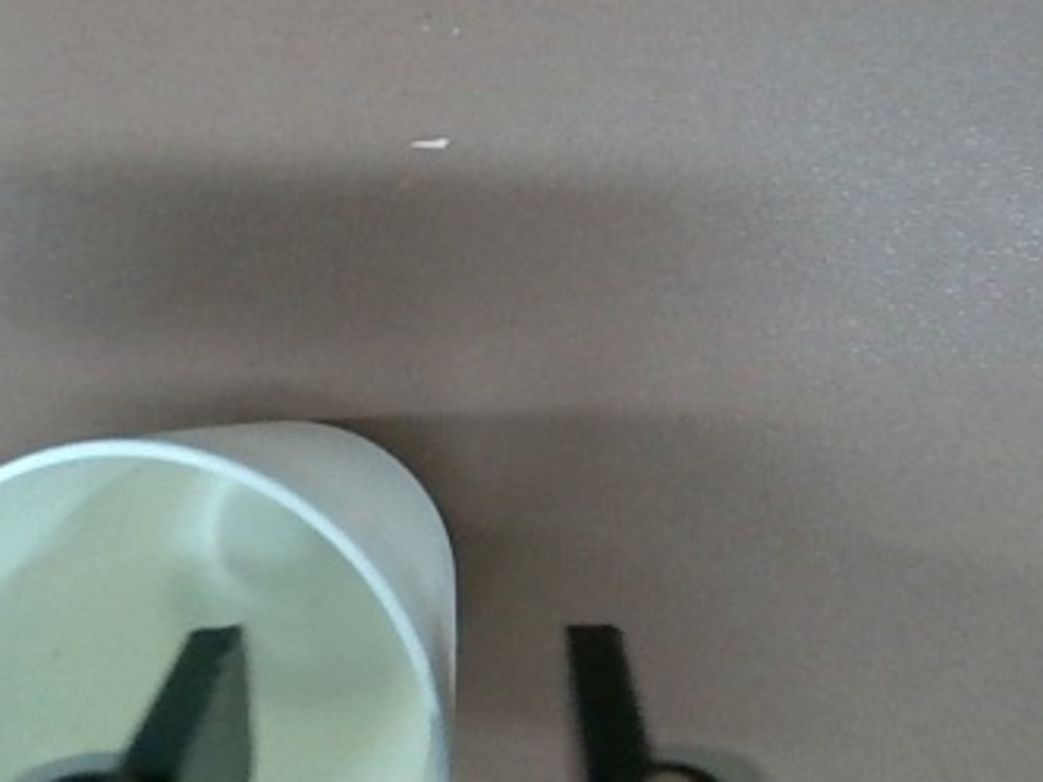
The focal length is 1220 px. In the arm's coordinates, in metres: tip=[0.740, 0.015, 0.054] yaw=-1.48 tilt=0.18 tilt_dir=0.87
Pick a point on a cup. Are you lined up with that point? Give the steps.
Cup: at (17, 632)
Going straight down, the gripper lands at: (444, 608)
Offset right in the image ≈ -0.058 m
Offset up in the image ≈ 0.005 m
Image right, in the arm's axes = (cos(yaw), sin(yaw)) = (cos(-1.48), sin(-1.48)) = (0.091, -0.996)
Image up, in the arm's axes = (-sin(yaw), cos(yaw)) = (0.996, 0.091)
Move = offset right * image right + offset up * image up = -0.058 * (0.091, -0.996) + 0.005 * (0.996, 0.091) = (0.000, 0.058) m
New position = tip + move = (0.740, 0.015) + (0.000, 0.058) = (0.740, 0.073) m
Length of the move = sqrt(0.000^2 + 0.058^2) = 0.058 m
Lined up (within 0.02 m)? 0.058 >= 0.02, so no
